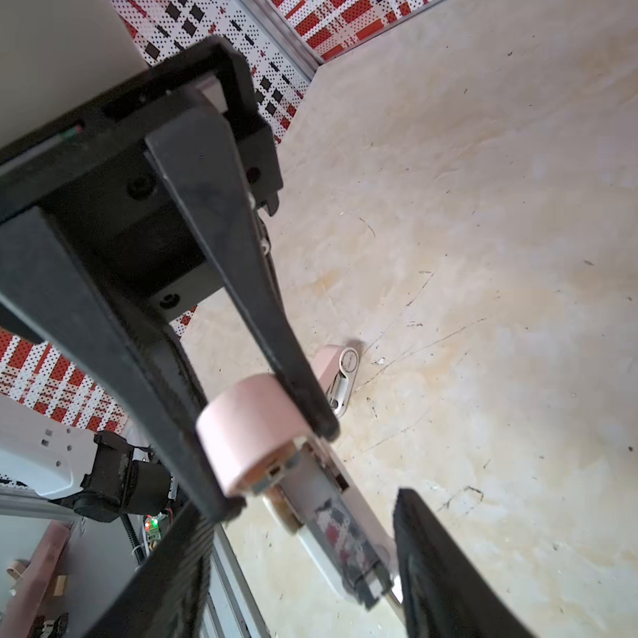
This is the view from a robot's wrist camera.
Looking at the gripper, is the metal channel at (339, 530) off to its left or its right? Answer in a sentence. To grasp the metal channel at (339, 530), the jaws have to slide right.
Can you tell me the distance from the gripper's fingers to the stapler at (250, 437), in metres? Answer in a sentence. The distance from the fingertips to the stapler at (250, 437) is 0.037m.
